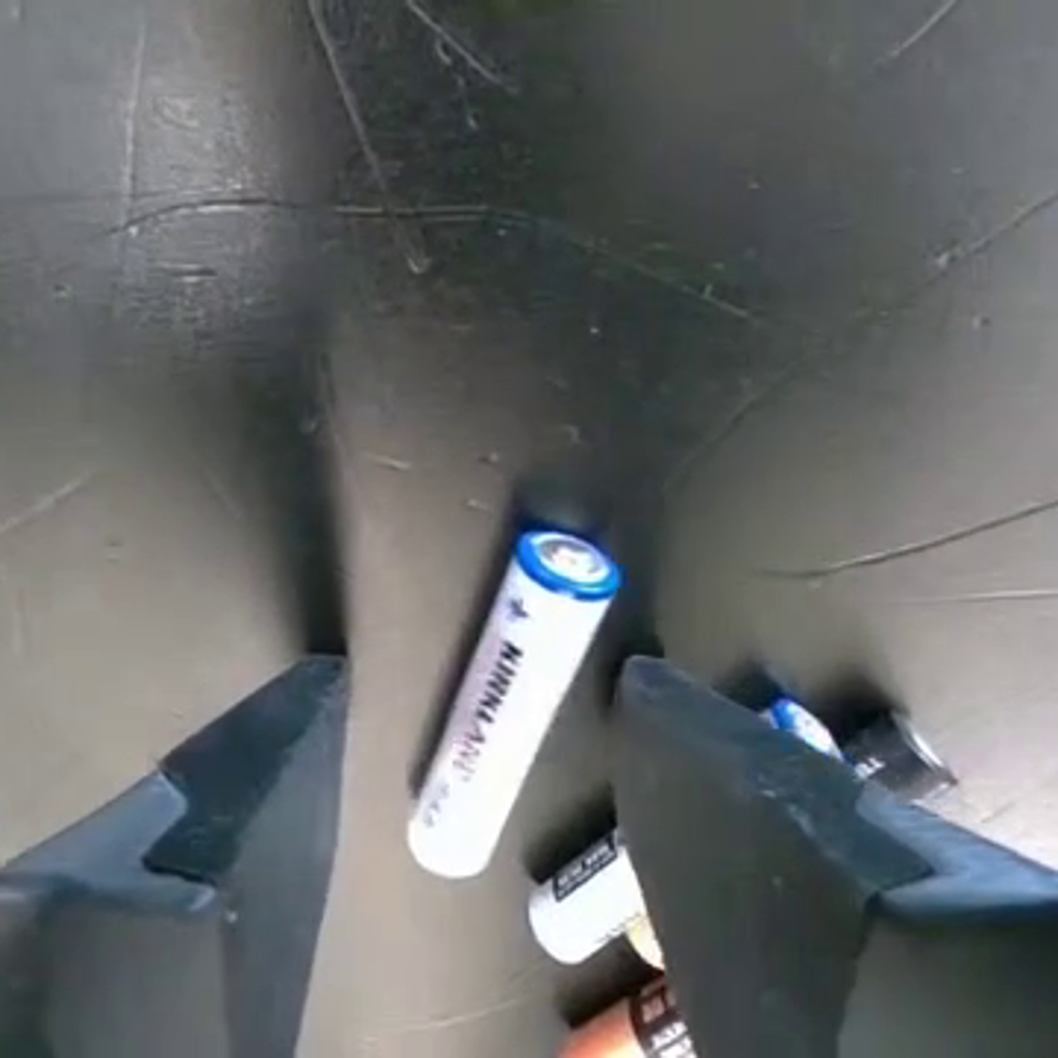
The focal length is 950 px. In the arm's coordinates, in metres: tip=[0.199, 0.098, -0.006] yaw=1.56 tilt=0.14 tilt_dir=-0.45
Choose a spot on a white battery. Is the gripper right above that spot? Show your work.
White battery: pixel (506, 706)
Where the gripper would land: (478, 703)
Offset right in the picture: about 0.003 m
Offset up in the picture: about 0.004 m
Picture right, in the arm's axes = (cos(yaw), sin(yaw)) = (cos(1.56), sin(1.56)) = (0.011, 1.000)
Picture up, in the arm's axes = (-sin(yaw), cos(yaw)) = (-1.000, 0.011)
Move = offset right * picture right + offset up * picture up = 0.003 * (0.011, 1.000) + 0.004 * (-1.000, 0.011) = (-0.004, 0.003) m
Target = tip + move = (0.199, 0.098) + (-0.004, 0.003) = (0.195, 0.101) m
Distance to move = sqrt((-0.004)^2 + 0.003^2) = 0.005 m
Lined up (within 0.02 m)? 0.005 < 0.02, so yes
